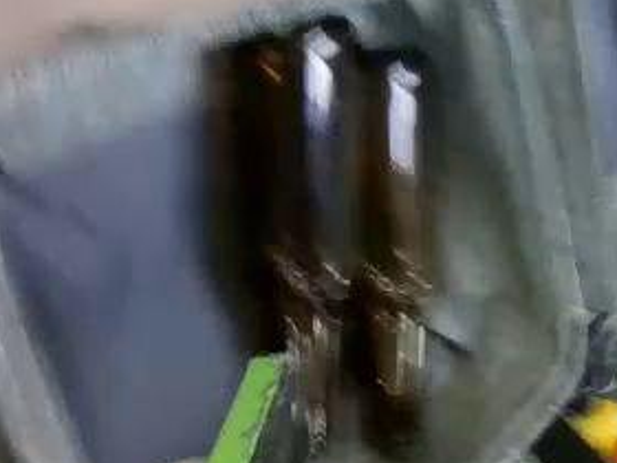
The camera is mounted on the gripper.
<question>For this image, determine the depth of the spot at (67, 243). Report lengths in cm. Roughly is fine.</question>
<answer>30 cm.</answer>
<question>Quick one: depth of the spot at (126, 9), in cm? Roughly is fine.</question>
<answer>32 cm.</answer>
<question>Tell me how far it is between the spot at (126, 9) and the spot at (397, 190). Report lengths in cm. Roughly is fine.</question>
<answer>14 cm.</answer>
